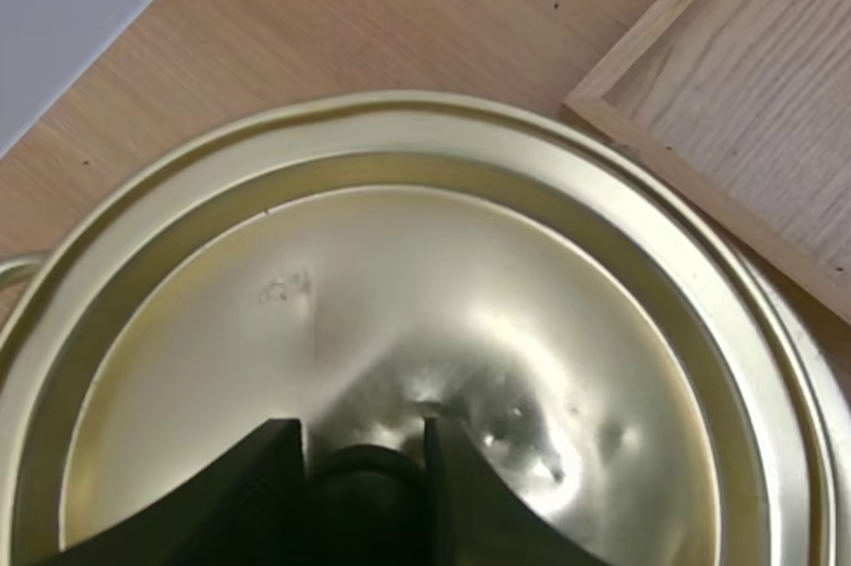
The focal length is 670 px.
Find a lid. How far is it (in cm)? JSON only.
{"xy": [358, 266], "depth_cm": 14.1}
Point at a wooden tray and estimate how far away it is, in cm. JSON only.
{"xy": [794, 85], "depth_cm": 20.2}
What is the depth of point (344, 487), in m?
0.117
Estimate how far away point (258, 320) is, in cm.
14.2
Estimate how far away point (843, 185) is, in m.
0.195
